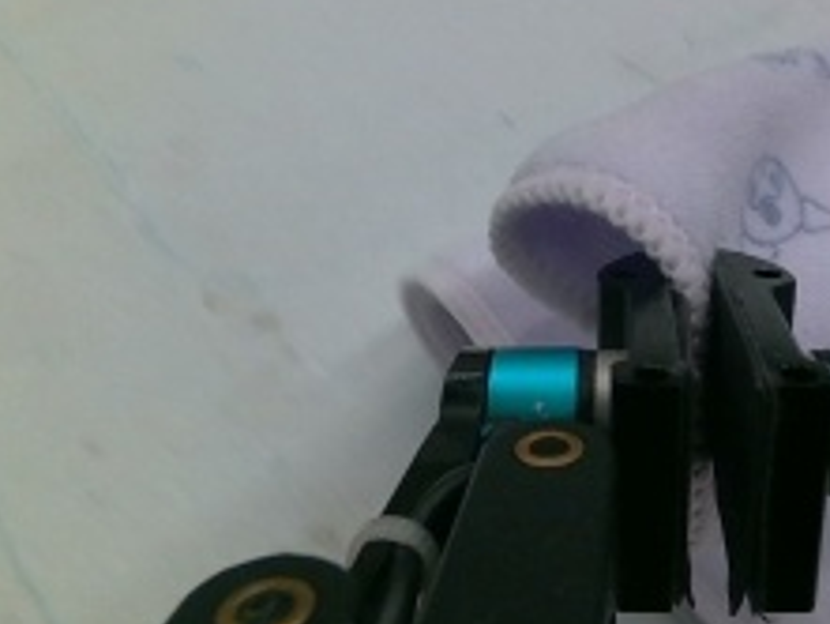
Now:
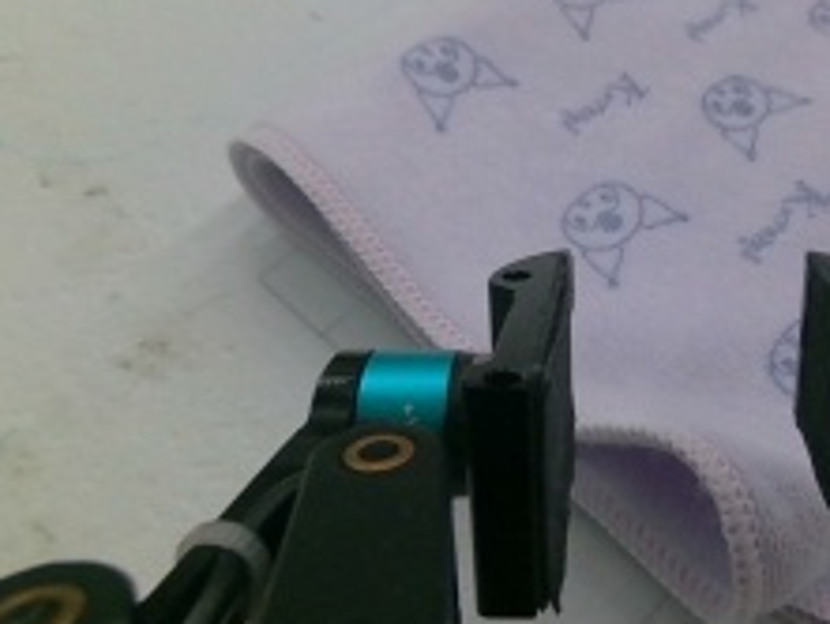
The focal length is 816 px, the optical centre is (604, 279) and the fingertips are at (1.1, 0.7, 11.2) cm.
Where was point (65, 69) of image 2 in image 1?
[237, 163]
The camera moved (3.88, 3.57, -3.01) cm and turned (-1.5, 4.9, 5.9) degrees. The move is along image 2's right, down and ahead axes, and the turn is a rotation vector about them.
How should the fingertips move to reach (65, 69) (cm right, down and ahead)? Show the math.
Same point in image 1: (237, 163)
Lens distortion: small
With the camera's turn undone = (237, 163) rotated by (1.5, -4.9, -5.9) degrees = (136, 179)
Disparity in y = 179 - 69 = 110 px
Pixels from centre = 179 - 279 = -100 px
Depth = (focal length * move down - pixels from centre * move ahead) / disparity = (816 * 3.57 - (-100) * (-3.01)) / 110 = (2913.12 - 301) / 110 = 2612.12 / 110 = 23.7 cm
Right of the camera: about -15.8 cm
Down from the camera: about -6.2 cm
From the fingertips = (right, down, depth) - fingertips = (-15.8, -6.2, 23.7) - (1.1, 0.7, 11.2) = (-16.9, -6.9, 12.5) cm
Would the fingertips close on that exact spot? no
